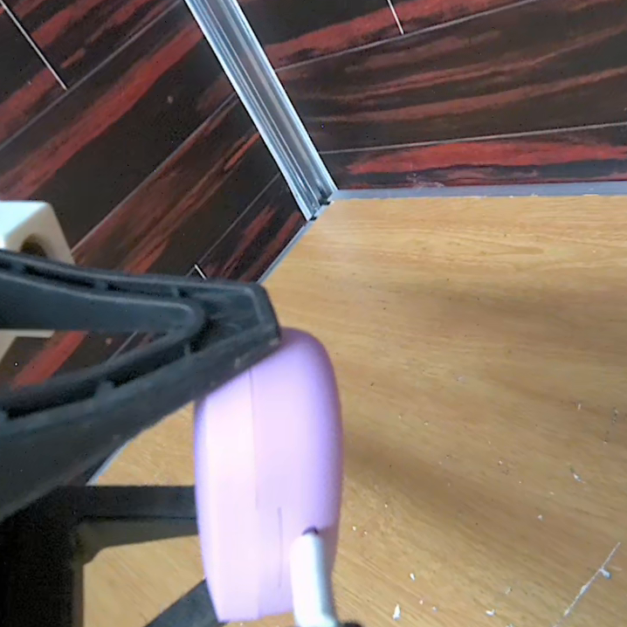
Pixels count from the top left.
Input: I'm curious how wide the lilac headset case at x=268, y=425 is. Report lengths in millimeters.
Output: 26 mm
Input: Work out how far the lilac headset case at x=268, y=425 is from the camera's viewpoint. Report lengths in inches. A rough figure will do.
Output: 4 in
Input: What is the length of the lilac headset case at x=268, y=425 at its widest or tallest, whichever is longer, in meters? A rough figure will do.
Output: 0.05 m
